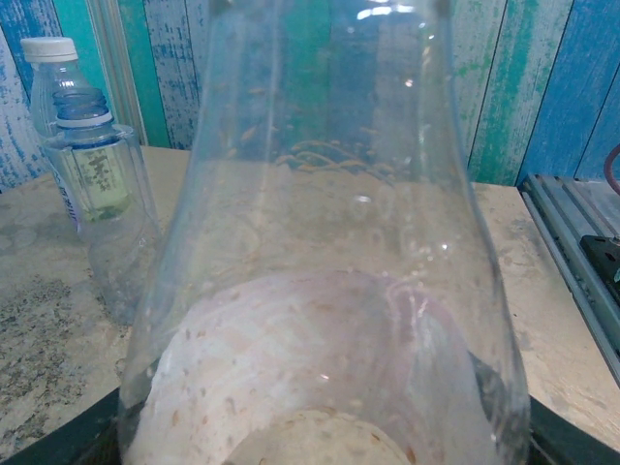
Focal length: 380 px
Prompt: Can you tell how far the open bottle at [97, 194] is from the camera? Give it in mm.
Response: About 245 millimeters.

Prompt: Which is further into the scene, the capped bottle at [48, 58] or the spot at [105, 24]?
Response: The spot at [105, 24].

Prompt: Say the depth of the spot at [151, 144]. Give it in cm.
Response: About 77.3 centimeters.

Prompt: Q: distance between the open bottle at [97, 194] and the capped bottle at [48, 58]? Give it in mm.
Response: About 175 millimeters.

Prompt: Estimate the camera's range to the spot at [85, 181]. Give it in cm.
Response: About 23.9 centimeters.

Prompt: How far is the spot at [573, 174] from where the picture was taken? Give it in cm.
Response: About 60.1 centimeters.

